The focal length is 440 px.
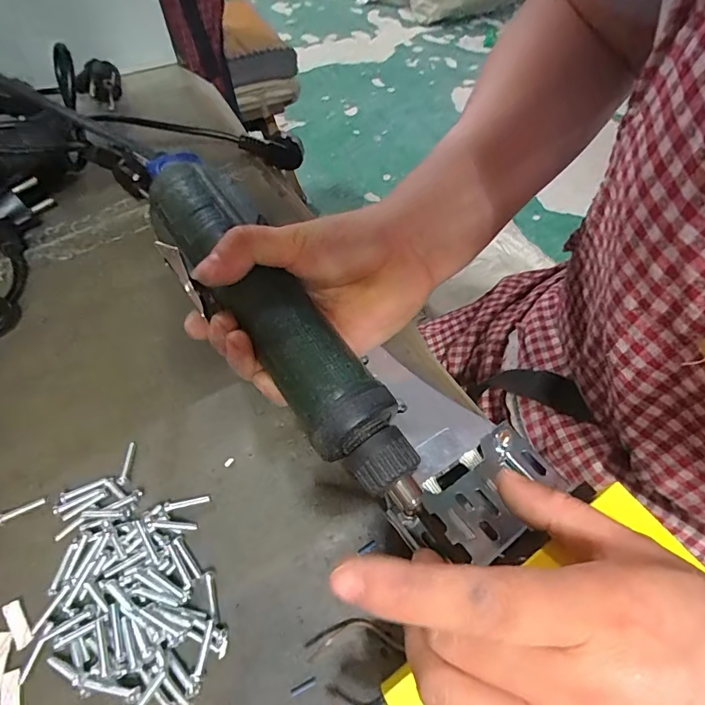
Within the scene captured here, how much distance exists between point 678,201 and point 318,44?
2523 millimetres

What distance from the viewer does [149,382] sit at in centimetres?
27.6

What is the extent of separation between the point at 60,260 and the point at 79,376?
0.347ft

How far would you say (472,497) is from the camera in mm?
202

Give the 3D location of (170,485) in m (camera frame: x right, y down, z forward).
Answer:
(-0.096, 0.071, 0.236)

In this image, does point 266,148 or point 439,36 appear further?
point 439,36

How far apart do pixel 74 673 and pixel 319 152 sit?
1.71 meters

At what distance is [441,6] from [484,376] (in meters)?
2.45

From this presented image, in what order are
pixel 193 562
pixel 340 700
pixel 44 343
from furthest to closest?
1. pixel 44 343
2. pixel 193 562
3. pixel 340 700

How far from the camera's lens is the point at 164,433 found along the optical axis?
0.838 ft

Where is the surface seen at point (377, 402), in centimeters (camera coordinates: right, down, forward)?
(1.1, 2.2, 18.8)

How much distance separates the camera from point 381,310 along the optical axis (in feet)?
0.73

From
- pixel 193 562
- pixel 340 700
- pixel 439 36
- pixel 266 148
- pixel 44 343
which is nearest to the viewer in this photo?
pixel 340 700

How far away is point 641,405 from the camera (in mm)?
205

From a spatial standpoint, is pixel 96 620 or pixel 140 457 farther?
pixel 140 457

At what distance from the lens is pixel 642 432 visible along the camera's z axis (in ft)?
0.70

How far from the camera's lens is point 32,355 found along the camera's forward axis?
0.29m

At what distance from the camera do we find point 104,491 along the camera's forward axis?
232 mm

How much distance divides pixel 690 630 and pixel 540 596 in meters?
0.04

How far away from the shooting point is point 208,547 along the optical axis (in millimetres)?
215

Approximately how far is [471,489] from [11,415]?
264mm

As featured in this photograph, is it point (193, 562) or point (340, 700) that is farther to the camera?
point (193, 562)

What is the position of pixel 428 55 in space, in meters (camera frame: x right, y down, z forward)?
(0.356, -1.376, 2.084)
